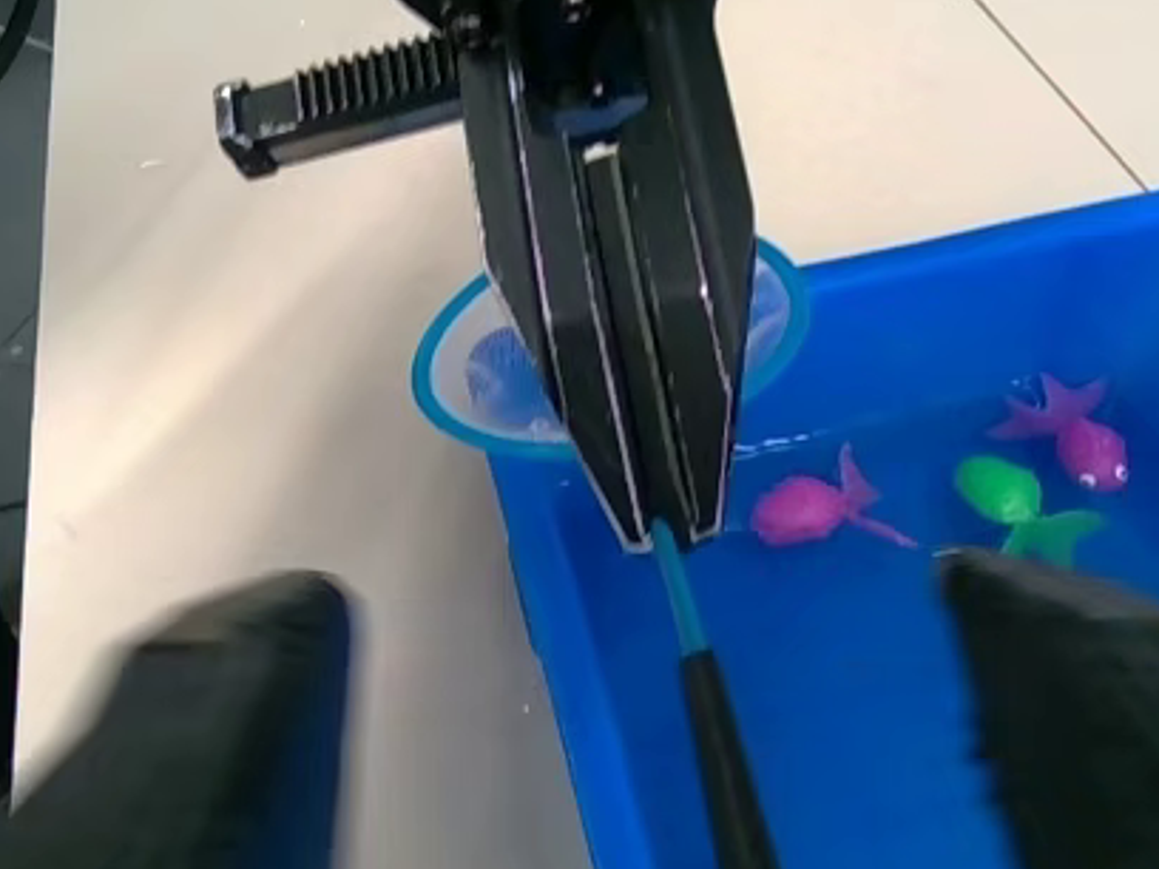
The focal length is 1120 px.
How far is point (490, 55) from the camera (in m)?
0.148
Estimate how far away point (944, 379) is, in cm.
30.3
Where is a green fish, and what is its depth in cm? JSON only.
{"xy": [1004, 489], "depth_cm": 29.1}
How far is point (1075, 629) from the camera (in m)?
0.075
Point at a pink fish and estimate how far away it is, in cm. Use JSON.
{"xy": [1092, 447], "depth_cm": 30.1}
